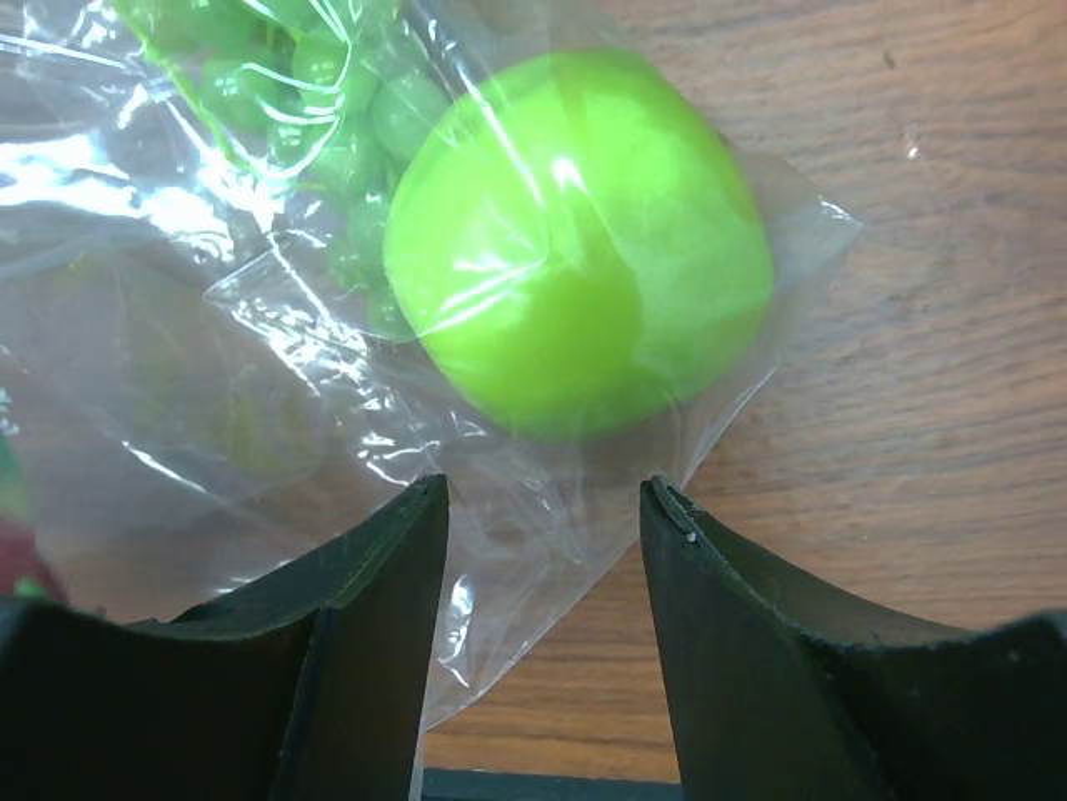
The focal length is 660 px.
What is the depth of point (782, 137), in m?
0.17
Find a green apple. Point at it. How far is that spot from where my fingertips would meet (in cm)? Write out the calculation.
Where the fingertips would meet: at (540, 490), depth ≈ 14.9 cm
Green apple: at (579, 267), depth ≈ 13.3 cm
Ahead = object depth - fingertip depth = 13.3 - 14.9 = -1.6 cm
Right of the fingertips ≈ 0.8 cm
Down from the fingertips ≈ -4.7 cm
Distance = sqrt(ahead^2 + right^2 + down^2) = sqrt((-1.6)^2 + 0.8^2 + (-4.7)^2) = 5.0 cm
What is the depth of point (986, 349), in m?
0.17
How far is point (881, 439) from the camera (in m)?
0.19
